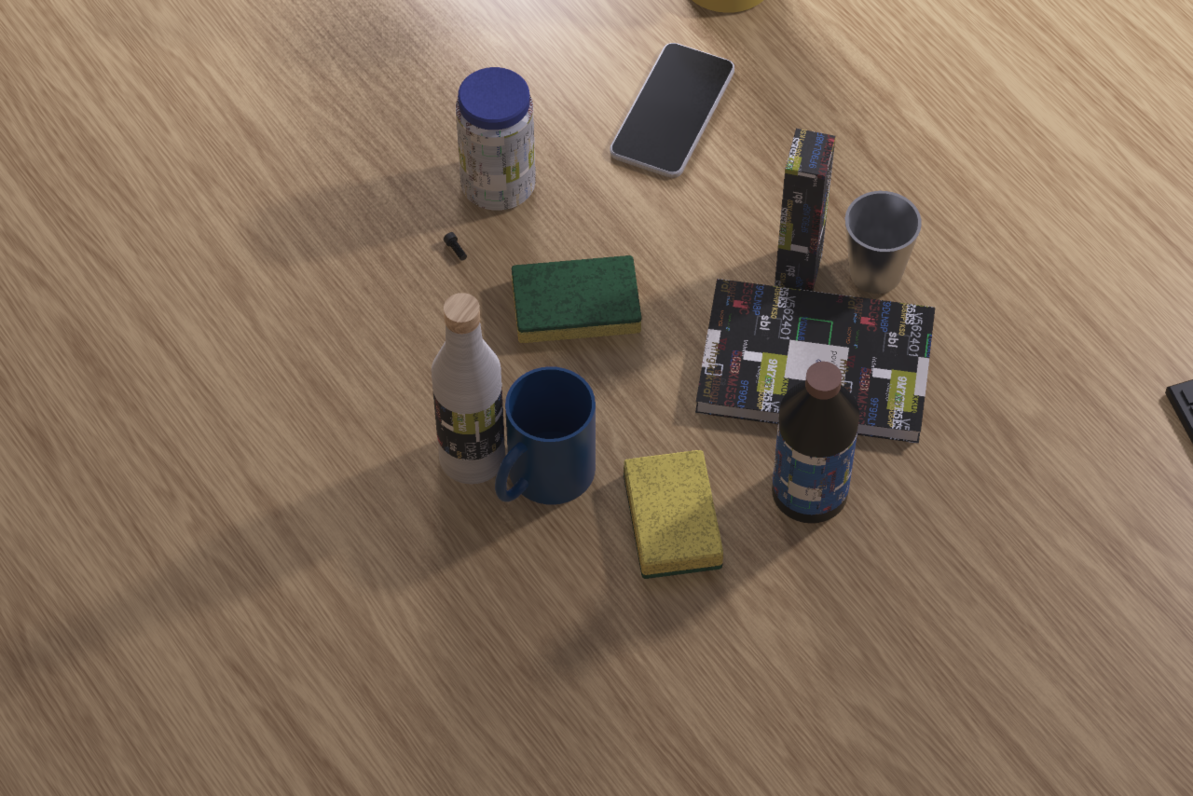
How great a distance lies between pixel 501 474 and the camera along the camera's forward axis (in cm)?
237.5

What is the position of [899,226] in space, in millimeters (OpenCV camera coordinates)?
(283, -160, 2562)

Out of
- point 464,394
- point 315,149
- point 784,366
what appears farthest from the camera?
point 315,149

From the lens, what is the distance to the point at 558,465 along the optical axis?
2396mm

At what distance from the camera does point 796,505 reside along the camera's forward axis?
95.28 inches

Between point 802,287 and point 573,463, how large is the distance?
31.5cm

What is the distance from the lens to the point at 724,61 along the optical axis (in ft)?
8.94

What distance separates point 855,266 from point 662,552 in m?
0.35

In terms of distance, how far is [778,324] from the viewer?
253.4 cm

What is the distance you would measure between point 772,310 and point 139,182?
2.055 ft

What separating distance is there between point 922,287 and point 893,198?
95mm

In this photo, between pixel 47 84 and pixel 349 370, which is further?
pixel 47 84

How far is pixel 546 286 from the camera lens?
8.373 feet

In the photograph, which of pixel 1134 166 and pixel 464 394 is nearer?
pixel 464 394

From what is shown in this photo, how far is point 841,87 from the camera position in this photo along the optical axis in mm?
2716

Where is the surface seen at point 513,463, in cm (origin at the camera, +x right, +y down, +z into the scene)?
(-7.2, 5.7, 237.4)

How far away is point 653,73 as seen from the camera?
2.71m

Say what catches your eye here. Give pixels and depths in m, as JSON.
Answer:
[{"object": "mug", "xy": [548, 417], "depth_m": 2.468}, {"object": "box", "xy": [804, 209], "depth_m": 2.472}]
